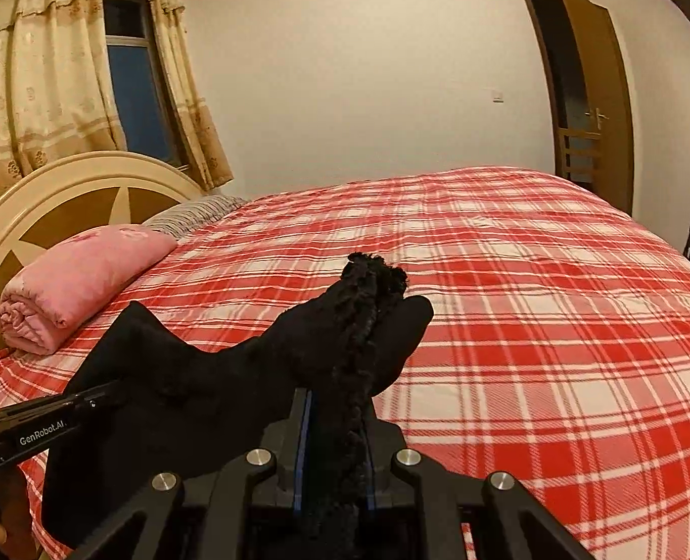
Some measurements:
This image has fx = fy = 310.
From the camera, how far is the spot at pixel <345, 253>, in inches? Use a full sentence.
The spot at pixel <345, 253> has a depth from the camera of 25.1 inches.
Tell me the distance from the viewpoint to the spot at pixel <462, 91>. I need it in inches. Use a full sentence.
Along the camera's viewing axis, the spot at pixel <462, 91> is 71.3 inches out.
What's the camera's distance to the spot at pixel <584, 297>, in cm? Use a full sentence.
The distance from the camera to the spot at pixel <584, 297> is 35.1 centimeters.
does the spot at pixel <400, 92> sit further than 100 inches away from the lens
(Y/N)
N
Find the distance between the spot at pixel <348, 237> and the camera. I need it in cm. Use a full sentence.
The range from the camera to the spot at pixel <348, 237> is 72.4 centimeters.
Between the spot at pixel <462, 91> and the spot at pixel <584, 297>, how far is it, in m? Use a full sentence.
The spot at pixel <584, 297> and the spot at pixel <462, 91> are 2.068 meters apart.
